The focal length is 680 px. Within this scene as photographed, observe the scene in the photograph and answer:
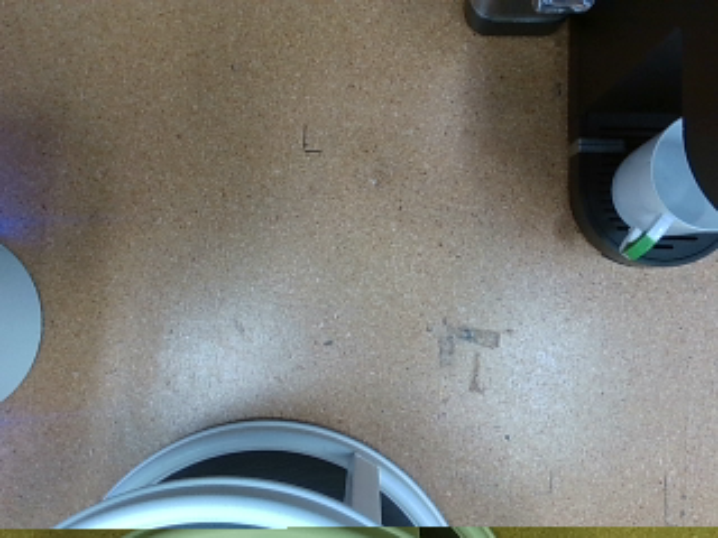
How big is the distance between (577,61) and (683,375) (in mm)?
243

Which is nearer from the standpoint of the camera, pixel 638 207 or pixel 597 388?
pixel 638 207

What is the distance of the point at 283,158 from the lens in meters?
0.523

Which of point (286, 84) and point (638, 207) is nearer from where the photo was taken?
point (638, 207)

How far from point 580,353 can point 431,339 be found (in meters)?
0.110

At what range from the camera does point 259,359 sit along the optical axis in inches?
20.40

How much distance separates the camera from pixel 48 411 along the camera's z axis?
51.9cm

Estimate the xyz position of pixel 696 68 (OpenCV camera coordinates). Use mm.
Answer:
(148, -91, 315)

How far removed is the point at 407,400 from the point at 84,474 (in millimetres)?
247

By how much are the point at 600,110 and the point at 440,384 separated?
0.750ft

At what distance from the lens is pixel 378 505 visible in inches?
15.38

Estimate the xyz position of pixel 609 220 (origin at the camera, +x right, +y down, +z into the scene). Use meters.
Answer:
(0.170, -0.034, 0.490)

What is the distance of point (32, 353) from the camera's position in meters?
0.517

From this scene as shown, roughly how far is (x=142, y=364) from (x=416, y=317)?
20.9 centimetres

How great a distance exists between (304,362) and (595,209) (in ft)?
0.787

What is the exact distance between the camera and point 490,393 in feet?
1.687

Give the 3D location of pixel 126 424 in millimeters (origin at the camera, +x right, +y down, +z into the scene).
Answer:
(-182, 117, 518)

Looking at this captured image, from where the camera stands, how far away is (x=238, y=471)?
474 millimetres

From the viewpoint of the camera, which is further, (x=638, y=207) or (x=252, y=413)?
(x=252, y=413)

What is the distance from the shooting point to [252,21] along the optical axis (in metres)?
0.528

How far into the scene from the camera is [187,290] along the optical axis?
521mm
